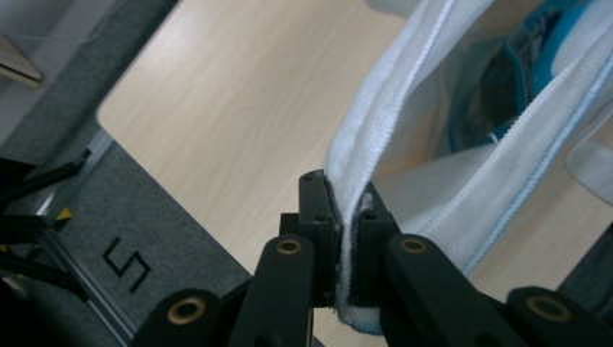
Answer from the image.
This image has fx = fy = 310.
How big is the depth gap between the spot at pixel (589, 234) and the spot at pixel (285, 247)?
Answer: 233 millimeters
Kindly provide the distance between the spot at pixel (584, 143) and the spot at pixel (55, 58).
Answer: 1891 millimeters
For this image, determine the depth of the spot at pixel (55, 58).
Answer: 1435 millimeters
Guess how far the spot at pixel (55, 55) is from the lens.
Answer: 1437 millimeters
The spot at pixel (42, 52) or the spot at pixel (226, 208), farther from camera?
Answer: The spot at pixel (42, 52)
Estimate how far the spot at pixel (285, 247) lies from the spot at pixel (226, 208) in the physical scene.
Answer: 341 millimeters
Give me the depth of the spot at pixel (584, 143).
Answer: 318 millimeters
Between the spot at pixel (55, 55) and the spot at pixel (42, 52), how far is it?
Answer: 83 millimeters
